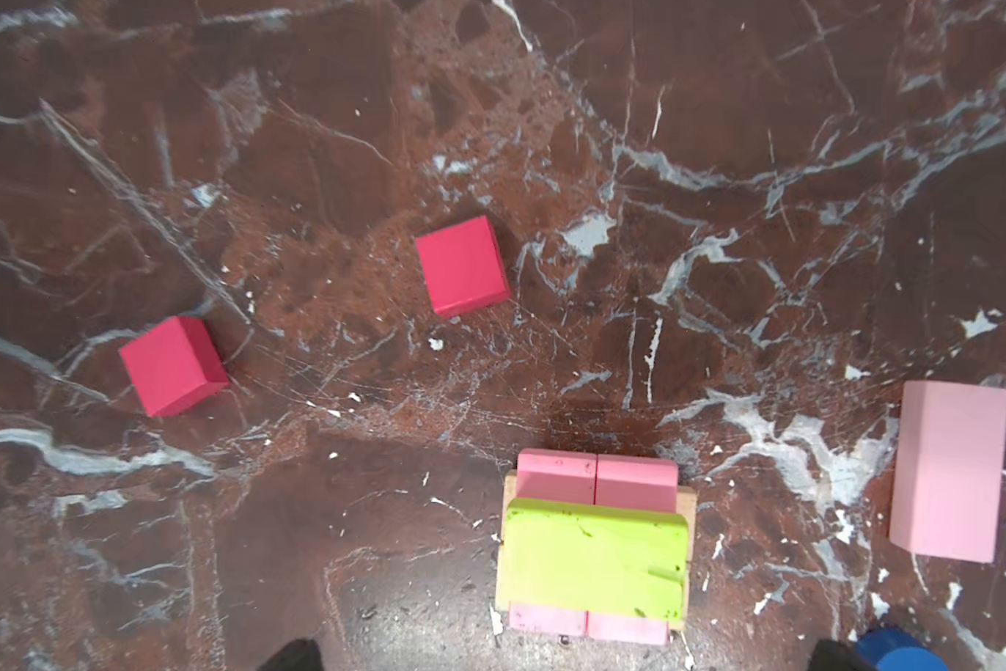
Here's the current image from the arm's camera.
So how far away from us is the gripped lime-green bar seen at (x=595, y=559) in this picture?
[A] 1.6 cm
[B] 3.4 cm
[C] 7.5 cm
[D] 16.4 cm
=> [D] 16.4 cm
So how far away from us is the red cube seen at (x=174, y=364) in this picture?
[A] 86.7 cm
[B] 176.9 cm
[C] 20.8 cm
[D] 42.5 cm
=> [C] 20.8 cm
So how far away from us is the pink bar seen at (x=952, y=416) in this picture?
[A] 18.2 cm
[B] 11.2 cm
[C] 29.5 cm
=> [A] 18.2 cm
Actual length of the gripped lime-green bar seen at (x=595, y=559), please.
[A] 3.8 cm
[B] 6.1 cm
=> [B] 6.1 cm
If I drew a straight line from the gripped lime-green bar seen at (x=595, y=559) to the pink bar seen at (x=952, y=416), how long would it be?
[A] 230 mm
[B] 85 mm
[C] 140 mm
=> [C] 140 mm
